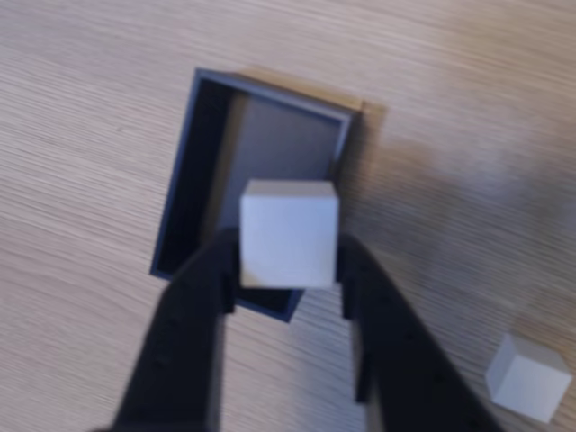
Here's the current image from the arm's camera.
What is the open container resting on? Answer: The open container is resting on a wood-grain surface.
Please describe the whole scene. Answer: The view looks down on a light wood-grain surface on which an open, dark rectangular box sits at an angle. Two dark gripper fingers hold a pale cube in front of the box. A second pale cube rests on the surface towards the lower right.
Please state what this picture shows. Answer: The picture shows a dark gripper holding a pale cube above an open dark box, with another pale cube nearby on a wood-grain surface.
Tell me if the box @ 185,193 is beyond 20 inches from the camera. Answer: No.
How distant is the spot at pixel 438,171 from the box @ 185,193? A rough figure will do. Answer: 4 inches.
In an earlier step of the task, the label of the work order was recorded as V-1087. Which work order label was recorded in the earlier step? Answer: The recorded work order label was V-1087.
